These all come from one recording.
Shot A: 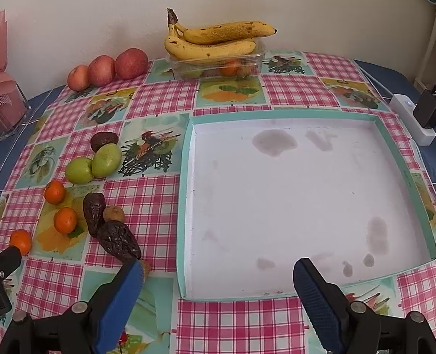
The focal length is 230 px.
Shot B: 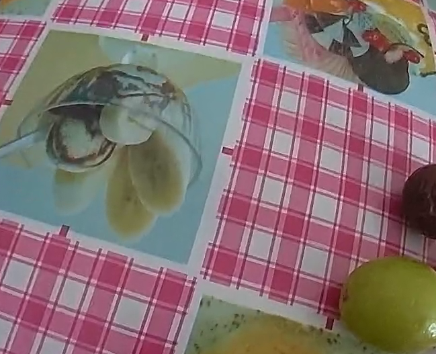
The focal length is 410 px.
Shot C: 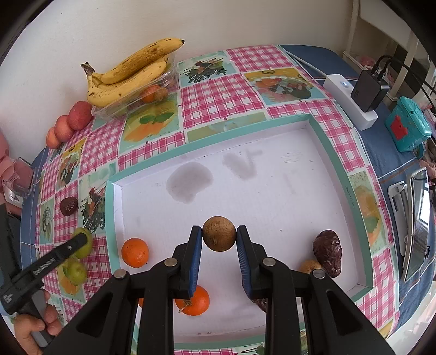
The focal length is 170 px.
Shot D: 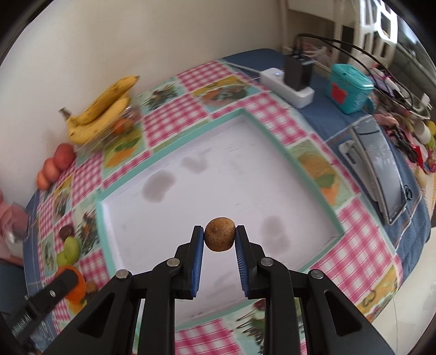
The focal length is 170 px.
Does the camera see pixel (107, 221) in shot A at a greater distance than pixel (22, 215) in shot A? no
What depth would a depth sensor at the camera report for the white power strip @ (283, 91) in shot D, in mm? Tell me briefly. It's about 270 millimeters away.
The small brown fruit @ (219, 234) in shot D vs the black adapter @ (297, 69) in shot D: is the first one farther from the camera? no
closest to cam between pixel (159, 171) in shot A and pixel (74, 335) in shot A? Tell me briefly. Pretty sure it's pixel (74, 335) in shot A.
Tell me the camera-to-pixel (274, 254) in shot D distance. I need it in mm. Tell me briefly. Roughly 183 millimeters from the viewpoint.
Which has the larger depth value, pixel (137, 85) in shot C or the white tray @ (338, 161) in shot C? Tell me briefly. Pixel (137, 85) in shot C, I'd say.
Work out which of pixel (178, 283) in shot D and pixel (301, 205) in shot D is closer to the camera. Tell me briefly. I'd say pixel (178, 283) in shot D.
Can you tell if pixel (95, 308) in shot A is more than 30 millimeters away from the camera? yes
